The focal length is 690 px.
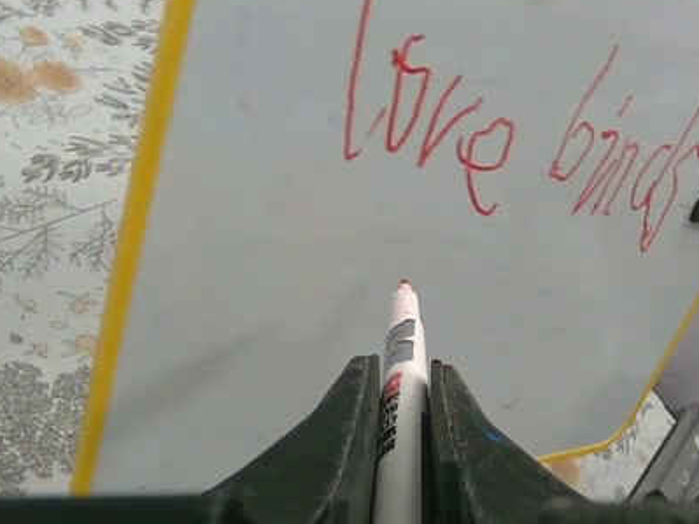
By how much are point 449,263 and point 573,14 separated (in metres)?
0.103

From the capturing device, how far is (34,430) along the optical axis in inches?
14.46

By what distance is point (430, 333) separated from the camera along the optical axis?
0.290 m

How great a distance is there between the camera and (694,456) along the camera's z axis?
725 millimetres

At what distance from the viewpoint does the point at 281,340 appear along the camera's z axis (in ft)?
0.816

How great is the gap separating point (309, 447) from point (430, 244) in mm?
177

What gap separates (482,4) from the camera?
220mm

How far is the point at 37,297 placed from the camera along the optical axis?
411 mm

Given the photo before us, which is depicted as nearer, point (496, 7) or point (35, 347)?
point (496, 7)

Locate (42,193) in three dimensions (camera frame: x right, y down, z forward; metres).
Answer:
(-0.192, -0.043, 0.452)

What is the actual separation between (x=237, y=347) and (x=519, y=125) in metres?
0.131

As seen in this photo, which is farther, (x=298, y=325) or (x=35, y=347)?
(x=35, y=347)

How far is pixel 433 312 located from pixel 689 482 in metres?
0.563

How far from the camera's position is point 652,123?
0.296 meters

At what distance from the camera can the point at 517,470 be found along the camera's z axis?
83 millimetres

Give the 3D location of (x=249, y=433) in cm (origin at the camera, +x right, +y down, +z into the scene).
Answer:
(-3.8, 6.6, 26.4)

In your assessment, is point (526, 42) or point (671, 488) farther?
point (671, 488)
